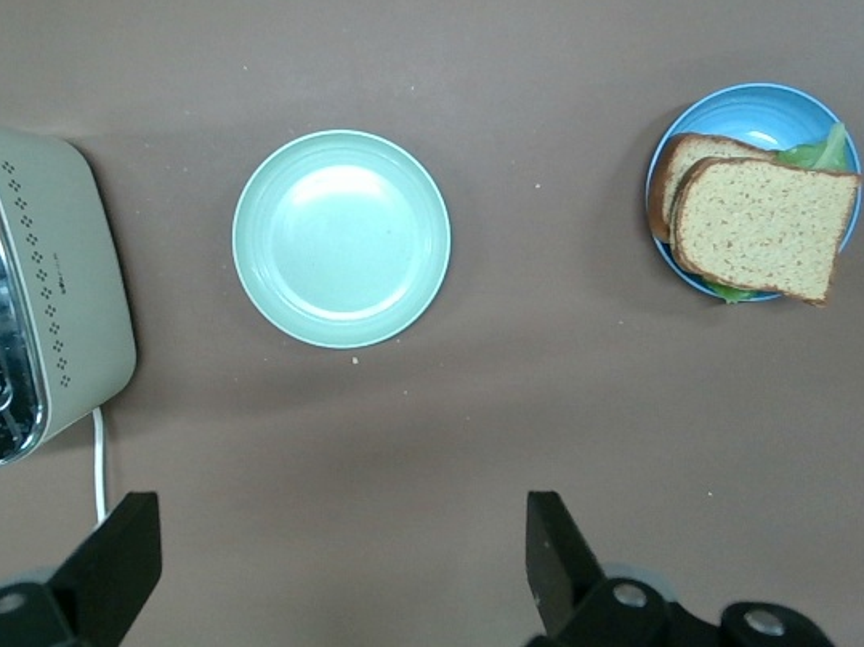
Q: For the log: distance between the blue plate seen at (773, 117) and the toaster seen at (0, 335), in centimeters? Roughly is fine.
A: That's roughly 67 centimeters.
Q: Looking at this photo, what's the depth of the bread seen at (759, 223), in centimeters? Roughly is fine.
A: Maybe 52 centimeters.
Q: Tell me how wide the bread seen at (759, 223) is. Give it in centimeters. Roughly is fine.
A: 14 centimeters
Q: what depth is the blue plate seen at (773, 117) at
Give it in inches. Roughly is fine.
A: The depth is 23 inches.
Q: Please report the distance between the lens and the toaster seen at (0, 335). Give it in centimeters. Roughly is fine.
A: The toaster seen at (0, 335) sits about 41 centimeters away.
